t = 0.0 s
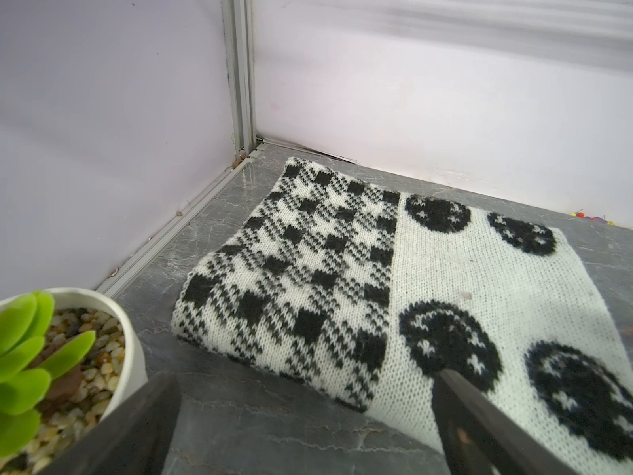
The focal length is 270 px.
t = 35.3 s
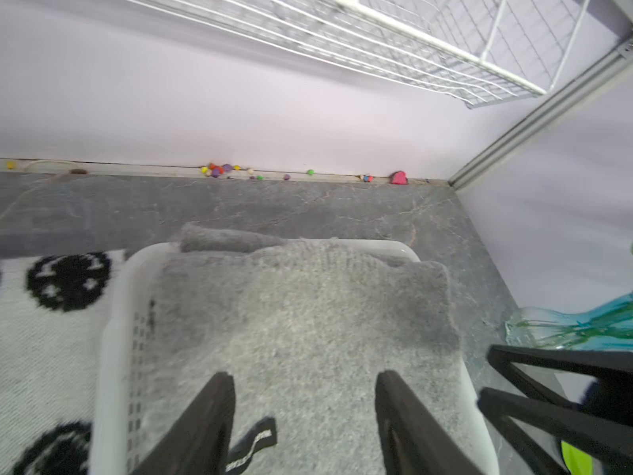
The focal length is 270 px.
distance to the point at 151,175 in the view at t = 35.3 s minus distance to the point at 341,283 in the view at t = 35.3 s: 108 mm
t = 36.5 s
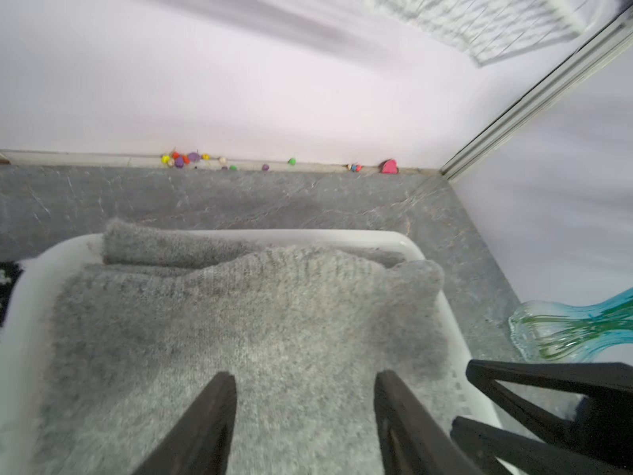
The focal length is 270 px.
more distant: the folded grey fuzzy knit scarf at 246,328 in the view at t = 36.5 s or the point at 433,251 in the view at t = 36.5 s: the point at 433,251 in the view at t = 36.5 s
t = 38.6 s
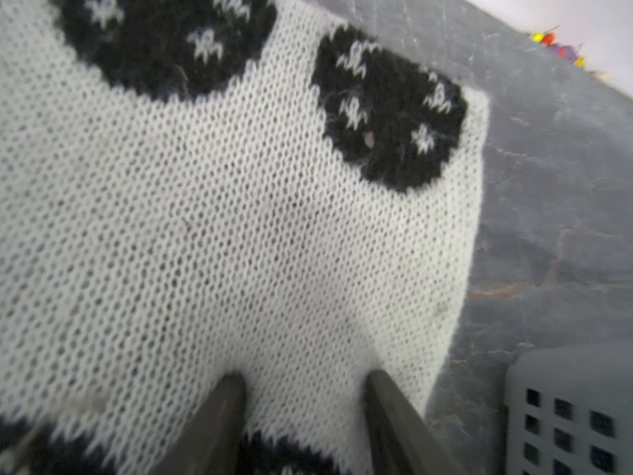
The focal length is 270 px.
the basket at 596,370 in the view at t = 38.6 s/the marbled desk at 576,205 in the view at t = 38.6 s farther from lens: the marbled desk
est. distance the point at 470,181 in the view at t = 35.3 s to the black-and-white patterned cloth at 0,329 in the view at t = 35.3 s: 851 mm
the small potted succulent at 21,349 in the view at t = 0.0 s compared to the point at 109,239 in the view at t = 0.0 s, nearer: the small potted succulent at 21,349 in the view at t = 0.0 s
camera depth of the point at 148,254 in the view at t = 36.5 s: 162 mm
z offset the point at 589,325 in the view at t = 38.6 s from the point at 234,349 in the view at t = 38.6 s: 88 mm
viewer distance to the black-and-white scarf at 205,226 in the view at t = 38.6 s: 83 mm
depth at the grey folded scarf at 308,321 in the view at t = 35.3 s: 238 mm
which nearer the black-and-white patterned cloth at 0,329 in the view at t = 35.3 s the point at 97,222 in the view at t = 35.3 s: the black-and-white patterned cloth at 0,329 in the view at t = 35.3 s
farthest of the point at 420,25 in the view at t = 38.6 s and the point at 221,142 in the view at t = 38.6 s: the point at 420,25 in the view at t = 38.6 s
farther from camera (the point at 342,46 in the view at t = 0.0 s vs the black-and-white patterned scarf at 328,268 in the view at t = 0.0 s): the point at 342,46 in the view at t = 0.0 s
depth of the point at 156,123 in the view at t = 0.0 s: 278 mm
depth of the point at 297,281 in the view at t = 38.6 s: 90 mm
